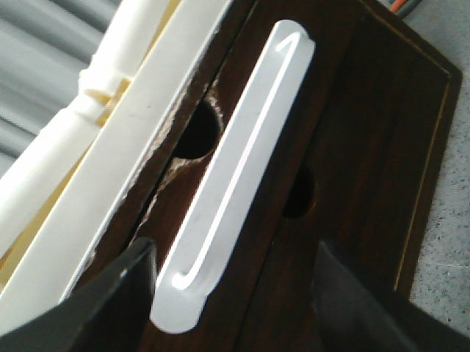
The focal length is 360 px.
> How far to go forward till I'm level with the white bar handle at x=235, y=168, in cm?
About 8.8 centimeters.
